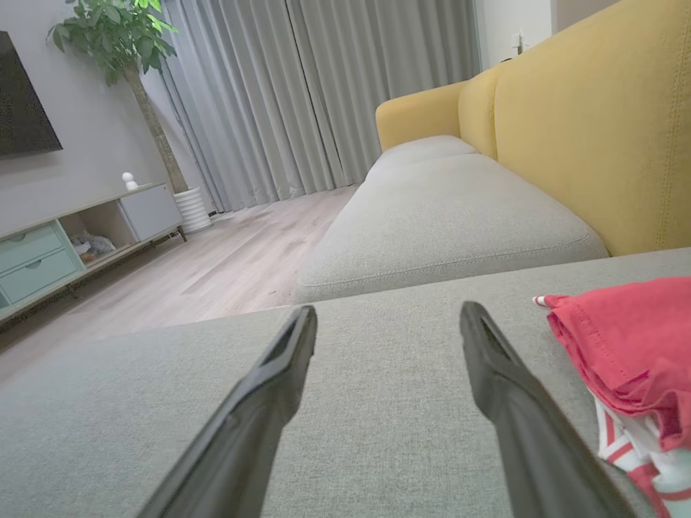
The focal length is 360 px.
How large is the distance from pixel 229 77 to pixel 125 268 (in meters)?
2.097

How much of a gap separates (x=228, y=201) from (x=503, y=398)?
4.269 metres

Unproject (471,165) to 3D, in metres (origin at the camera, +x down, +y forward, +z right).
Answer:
(-0.311, 1.164, 0.416)

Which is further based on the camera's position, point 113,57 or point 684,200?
point 113,57

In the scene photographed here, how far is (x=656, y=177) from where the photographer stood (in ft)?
1.466

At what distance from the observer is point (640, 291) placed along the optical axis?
204 millimetres

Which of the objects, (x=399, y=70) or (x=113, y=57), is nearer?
(x=113, y=57)

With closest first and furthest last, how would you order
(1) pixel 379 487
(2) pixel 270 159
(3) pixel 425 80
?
(1) pixel 379 487, (3) pixel 425 80, (2) pixel 270 159

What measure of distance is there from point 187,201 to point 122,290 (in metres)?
1.293

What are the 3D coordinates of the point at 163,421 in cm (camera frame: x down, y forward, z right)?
(13.7, 30.2, -15.3)

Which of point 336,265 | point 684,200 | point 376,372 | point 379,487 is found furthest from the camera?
point 336,265

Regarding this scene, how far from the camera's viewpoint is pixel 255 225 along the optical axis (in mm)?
3032

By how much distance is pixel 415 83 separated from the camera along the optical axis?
3368 millimetres

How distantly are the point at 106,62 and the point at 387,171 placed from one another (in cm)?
269.4

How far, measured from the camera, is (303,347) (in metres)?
0.092

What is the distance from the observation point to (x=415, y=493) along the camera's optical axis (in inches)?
7.08

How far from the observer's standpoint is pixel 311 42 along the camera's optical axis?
3407 millimetres

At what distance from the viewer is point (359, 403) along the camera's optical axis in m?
0.252

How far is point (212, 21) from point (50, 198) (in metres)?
2.198

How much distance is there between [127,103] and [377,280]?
349.8 centimetres

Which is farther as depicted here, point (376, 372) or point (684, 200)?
point (684, 200)

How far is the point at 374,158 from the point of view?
3669 mm

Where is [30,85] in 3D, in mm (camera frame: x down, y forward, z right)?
(-1077, 2399, -1950)
